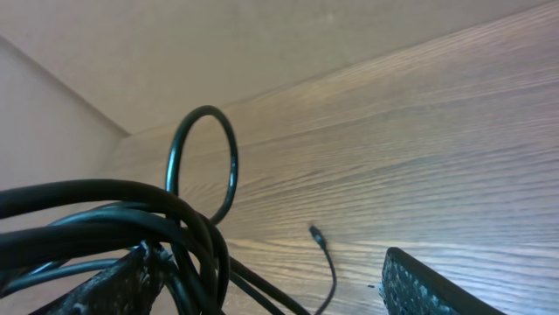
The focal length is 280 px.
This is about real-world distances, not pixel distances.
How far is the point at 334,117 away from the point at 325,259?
0.848 ft

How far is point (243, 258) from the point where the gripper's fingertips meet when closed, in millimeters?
377

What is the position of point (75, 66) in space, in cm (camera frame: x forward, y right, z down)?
(79.9, -57.3, -25.3)

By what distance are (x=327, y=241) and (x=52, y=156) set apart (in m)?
0.905

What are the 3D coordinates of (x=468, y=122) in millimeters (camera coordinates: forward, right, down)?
(381, 260, -45)

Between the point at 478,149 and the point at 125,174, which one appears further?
the point at 125,174

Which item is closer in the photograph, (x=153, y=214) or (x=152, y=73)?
(x=153, y=214)

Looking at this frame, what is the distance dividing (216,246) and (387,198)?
12.72 inches

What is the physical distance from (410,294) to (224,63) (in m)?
0.659

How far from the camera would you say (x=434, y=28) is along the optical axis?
49.4 cm

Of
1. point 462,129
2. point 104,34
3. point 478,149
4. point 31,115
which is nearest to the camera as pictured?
point 478,149

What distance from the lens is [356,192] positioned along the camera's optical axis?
0.410 m

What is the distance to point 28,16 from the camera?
0.691 metres

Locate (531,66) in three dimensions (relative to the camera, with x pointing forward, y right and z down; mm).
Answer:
(381, 345, -121)

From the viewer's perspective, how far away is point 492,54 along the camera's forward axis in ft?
1.392

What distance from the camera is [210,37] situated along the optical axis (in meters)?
0.615

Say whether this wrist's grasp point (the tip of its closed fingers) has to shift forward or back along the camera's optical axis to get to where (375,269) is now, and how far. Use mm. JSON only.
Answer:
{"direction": "forward", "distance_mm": 242}

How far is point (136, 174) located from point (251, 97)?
0.405m

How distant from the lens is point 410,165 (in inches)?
15.34

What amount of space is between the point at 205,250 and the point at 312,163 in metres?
0.397

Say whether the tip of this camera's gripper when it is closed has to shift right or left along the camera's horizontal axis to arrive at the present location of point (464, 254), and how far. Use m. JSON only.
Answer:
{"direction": "right", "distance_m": 0.199}

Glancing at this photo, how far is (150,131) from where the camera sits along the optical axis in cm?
94.7

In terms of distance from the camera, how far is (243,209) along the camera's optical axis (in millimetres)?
509

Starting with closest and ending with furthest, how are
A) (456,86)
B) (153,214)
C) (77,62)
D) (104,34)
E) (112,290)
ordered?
1. (112,290)
2. (153,214)
3. (456,86)
4. (104,34)
5. (77,62)

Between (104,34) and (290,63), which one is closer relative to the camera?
(290,63)

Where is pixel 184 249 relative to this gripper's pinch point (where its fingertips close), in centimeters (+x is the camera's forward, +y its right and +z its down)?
(0.0, -3.1, -0.3)

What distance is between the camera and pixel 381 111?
0.474 meters
